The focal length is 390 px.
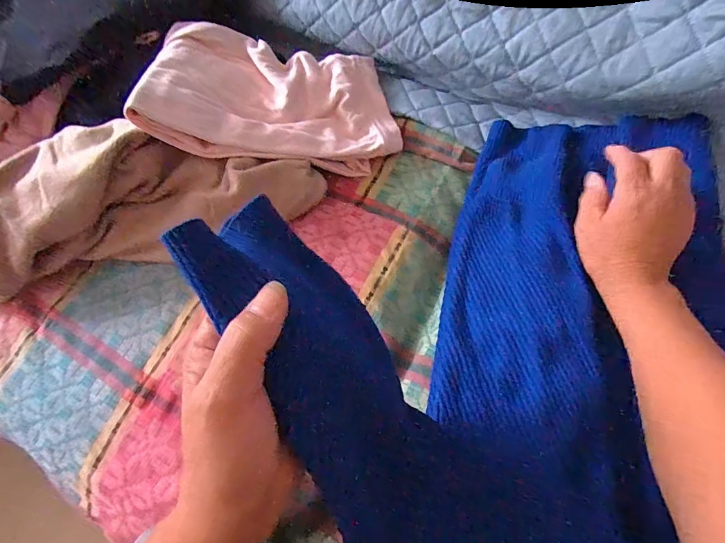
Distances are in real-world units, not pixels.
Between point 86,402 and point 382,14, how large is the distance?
55.1 cm

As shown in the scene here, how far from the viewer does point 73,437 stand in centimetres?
40.2

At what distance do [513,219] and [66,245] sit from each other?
1.626 feet

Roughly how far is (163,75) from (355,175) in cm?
24.1

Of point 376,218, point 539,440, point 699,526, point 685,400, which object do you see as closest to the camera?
point 699,526

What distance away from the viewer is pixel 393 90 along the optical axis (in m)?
0.534

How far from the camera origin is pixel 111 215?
441 millimetres

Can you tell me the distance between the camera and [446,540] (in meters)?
0.324

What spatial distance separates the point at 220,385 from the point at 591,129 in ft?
1.570

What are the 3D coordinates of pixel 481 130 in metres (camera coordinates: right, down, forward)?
(0.155, -0.184, 0.512)

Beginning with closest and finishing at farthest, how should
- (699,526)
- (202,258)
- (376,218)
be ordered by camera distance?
(202,258) < (699,526) < (376,218)

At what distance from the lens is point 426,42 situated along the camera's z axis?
0.471m

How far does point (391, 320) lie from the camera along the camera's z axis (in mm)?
420

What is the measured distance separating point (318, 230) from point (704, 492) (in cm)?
39.0

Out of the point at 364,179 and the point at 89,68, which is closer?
the point at 364,179

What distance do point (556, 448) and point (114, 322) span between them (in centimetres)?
46.1

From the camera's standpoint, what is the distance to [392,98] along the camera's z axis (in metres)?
0.528

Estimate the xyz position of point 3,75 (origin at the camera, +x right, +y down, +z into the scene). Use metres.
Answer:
(-0.426, -0.232, 0.466)

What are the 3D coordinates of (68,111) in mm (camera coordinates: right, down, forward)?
(-413, -224, 553)

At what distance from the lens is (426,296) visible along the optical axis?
1.460 ft

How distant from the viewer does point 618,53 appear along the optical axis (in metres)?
0.396

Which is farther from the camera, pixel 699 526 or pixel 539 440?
pixel 539 440

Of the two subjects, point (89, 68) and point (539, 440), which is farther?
point (89, 68)
